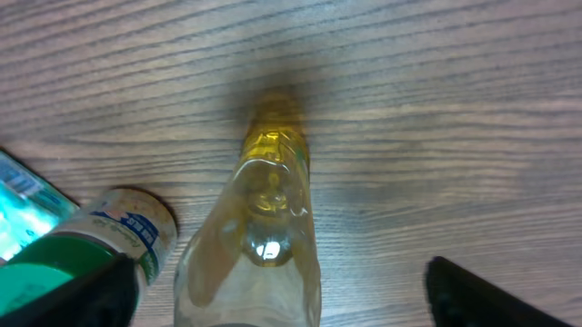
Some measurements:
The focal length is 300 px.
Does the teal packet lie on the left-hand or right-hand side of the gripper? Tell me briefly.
Left, no doubt.
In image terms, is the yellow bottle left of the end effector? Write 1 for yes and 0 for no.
1
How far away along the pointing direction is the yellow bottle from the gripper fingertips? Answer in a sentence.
The yellow bottle is 0.009 m ahead.
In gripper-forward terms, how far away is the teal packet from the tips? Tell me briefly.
Approximately 0.090 m.
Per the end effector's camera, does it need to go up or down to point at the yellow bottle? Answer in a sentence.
Go up.
